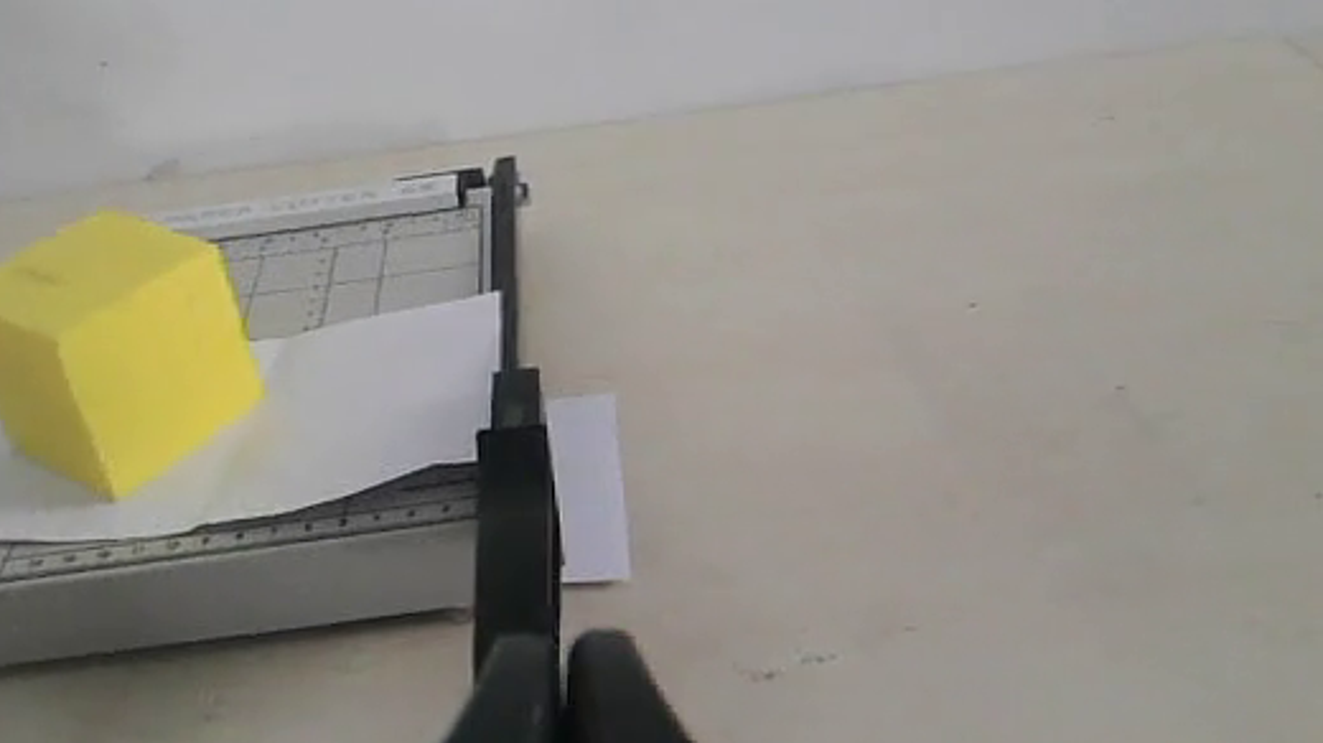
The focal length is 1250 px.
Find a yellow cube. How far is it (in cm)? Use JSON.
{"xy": [103, 337], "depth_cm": 37.7}
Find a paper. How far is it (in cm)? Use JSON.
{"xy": [375, 400], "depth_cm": 42.3}
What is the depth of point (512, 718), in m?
0.098
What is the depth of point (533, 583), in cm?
30.6
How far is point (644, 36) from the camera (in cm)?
64.9
